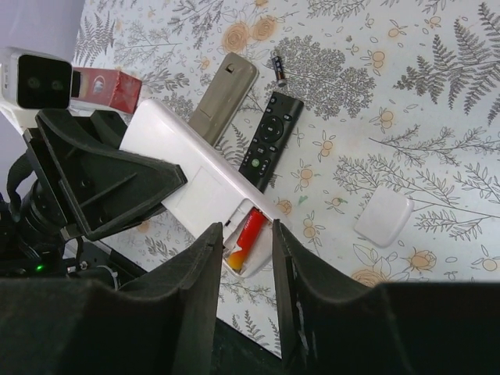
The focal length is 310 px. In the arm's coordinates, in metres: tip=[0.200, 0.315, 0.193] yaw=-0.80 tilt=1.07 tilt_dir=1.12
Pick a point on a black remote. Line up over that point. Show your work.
Black remote: at (283, 109)
Spot straight below the gripper: (346, 224)
Gap right in the picture ≈ -0.058 m
Gap up in the picture ≈ 0.122 m
Picture right, in the arm's axes = (cos(yaw), sin(yaw)) = (cos(-0.80), sin(-0.80)) = (0.697, -0.717)
Picture up, in the arm's axes = (-sin(yaw), cos(yaw)) = (0.717, 0.697)
Move = gap right * picture right + gap up * picture up = -0.058 * (0.697, -0.717) + 0.122 * (0.717, 0.697) = (0.047, 0.127) m
Target = tip + move = (0.200, 0.315) + (0.047, 0.127) = (0.247, 0.442) m
Distance to move = sqrt(0.047^2 + 0.127^2) = 0.135 m
Lined up already (within 0.02 m)? 0.135 >= 0.02, so no
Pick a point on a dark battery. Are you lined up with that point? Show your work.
Dark battery: at (275, 58)
Spot straight below the gripper: (346, 224)
Gap right in the picture ≈ -0.068 m
Gap up in the picture ≈ 0.184 m
Picture right, in the arm's axes = (cos(yaw), sin(yaw)) = (cos(-0.80), sin(-0.80)) = (0.697, -0.717)
Picture up, in the arm's axes = (-sin(yaw), cos(yaw)) = (0.717, 0.697)
Move = gap right * picture right + gap up * picture up = -0.068 * (0.697, -0.717) + 0.184 * (0.717, 0.697) = (0.085, 0.177) m
Target = tip + move = (0.200, 0.315) + (0.085, 0.177) = (0.285, 0.492) m
Distance to move = sqrt(0.085^2 + 0.177^2) = 0.196 m
Lined up (within 0.02 m)? 0.196 >= 0.02, so no
